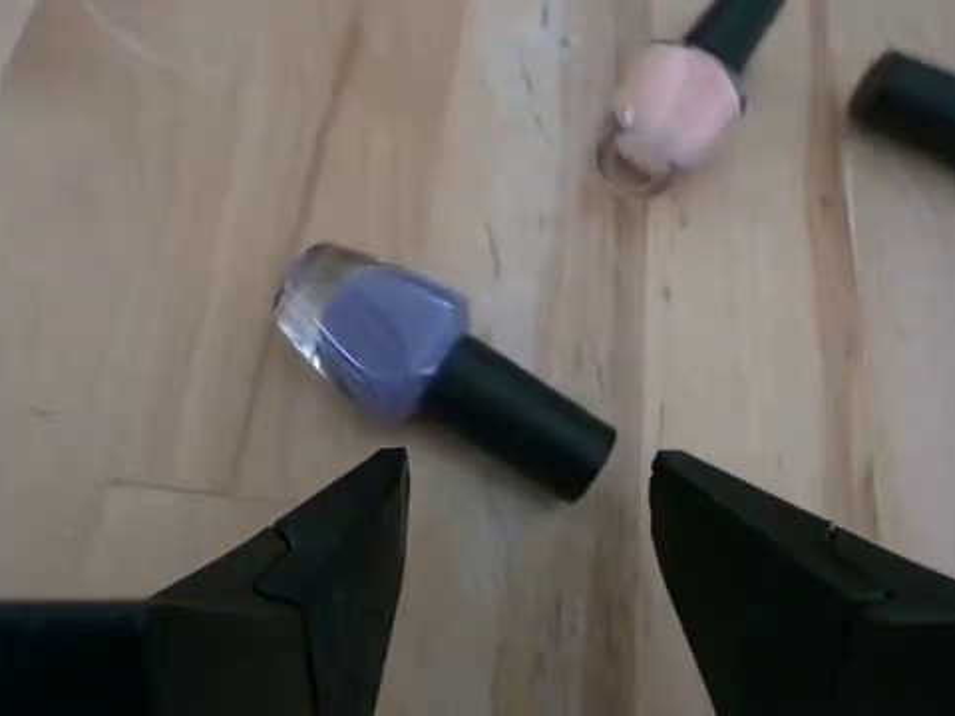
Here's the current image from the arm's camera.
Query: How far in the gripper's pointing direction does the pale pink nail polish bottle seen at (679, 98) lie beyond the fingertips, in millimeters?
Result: 53 mm.
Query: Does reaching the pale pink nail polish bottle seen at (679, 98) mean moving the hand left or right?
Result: Right.
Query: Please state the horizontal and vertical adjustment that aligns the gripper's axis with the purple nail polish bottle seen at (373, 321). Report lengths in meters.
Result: Left 0.026 m, up 0.023 m.
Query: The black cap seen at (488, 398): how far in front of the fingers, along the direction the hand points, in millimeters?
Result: 6 mm.
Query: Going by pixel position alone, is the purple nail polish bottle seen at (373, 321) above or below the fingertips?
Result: Above.
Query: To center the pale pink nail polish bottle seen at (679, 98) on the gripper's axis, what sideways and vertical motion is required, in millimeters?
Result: Right 36 mm, up 60 mm.
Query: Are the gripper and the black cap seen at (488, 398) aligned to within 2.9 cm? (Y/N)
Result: Y.
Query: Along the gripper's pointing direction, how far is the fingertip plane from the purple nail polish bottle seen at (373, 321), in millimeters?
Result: 13 mm.
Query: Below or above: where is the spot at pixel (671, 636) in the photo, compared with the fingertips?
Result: Below.
